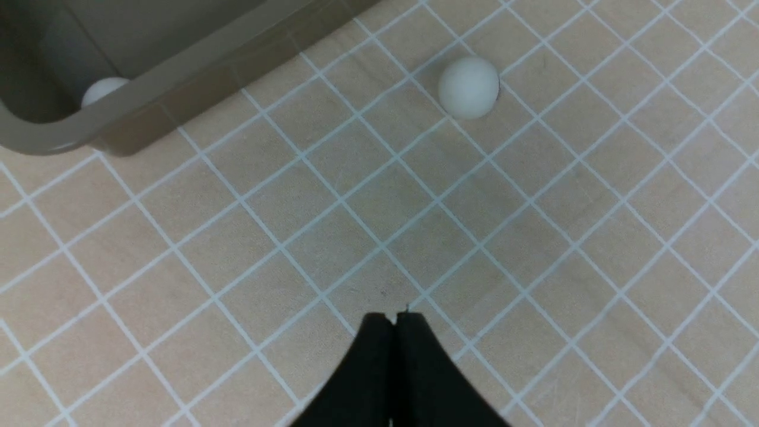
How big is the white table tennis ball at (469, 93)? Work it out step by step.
True span ≈ 3.9 cm
Opposite edges: (469, 57), (469, 119)
Span in the image = 119 − 57 = 62 px
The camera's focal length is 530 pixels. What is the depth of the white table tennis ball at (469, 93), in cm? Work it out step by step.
Depth = focal length × true span / span in the image = 530 × 3.9 / 62 = 33.3 cm
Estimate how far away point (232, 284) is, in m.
0.32
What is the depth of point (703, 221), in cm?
35.8
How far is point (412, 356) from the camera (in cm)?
9.4
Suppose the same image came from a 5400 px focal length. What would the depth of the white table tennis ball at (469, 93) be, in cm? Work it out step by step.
Depth = focal length × true span / span in the image = 5400 × 3.9 / 62 = 339.7 cm
